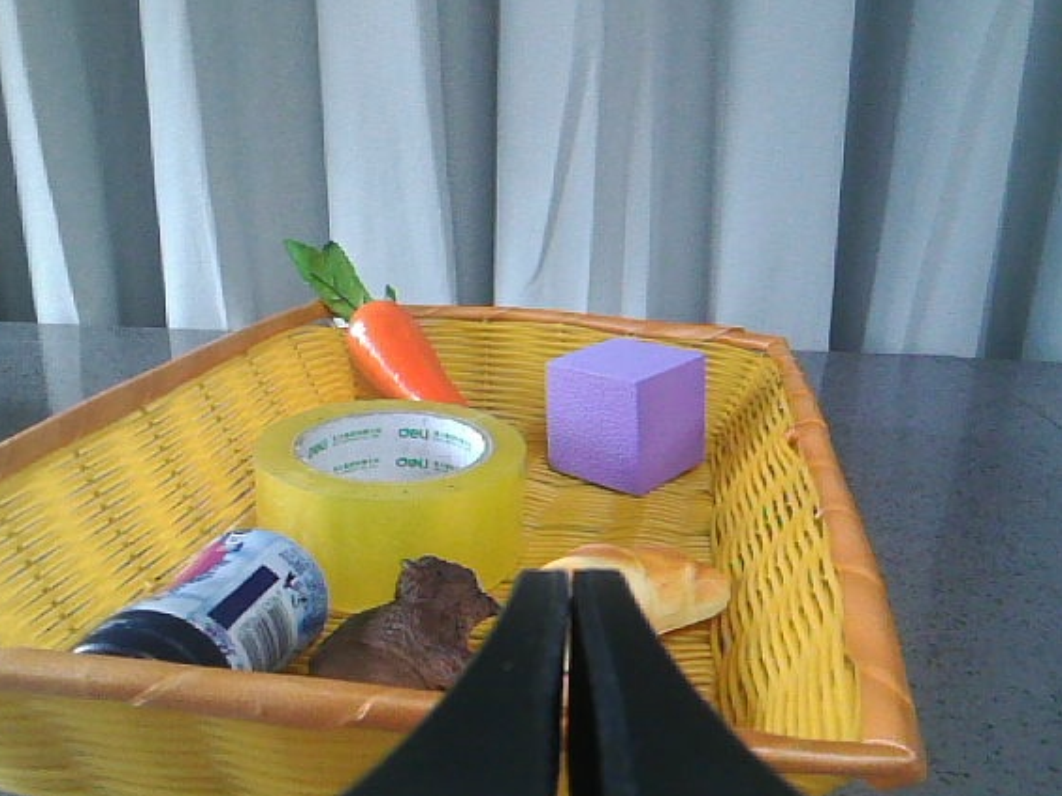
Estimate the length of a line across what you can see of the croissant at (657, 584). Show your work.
Physical size ≈ 5.3 cm
Edges: (588, 544), (712, 615)
Size in the image = √((712 − 588)² + (615 − 544)²) = 143 px
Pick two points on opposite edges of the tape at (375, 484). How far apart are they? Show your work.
Physical size ≈ 10.3 cm
Edges: (257, 506), (522, 506)
Size in the image = 522 − 257 = 265 px
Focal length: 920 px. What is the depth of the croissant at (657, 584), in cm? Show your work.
Distance from the camera = focal length × physical size ÷ size in the image = 920 × 5.3 ÷ 143 = 34.1 cm
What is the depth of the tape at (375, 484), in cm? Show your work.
Distance from the camera = focal length × physical size ÷ size in the image = 920 × 10.3 ÷ 265 = 35.8 cm
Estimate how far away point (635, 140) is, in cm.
72.6
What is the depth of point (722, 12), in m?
0.69
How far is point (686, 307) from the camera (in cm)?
77.7
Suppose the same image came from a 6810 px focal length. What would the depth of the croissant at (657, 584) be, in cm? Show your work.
Distance from the camera = focal length × physical size ÷ size in the image = 6810 × 5.3 ÷ 143 = 252.4 cm
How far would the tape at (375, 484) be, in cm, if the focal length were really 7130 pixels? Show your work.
Distance from the camera = focal length × physical size ÷ size in the image = 7130 × 10.3 ÷ 265 = 277.1 cm
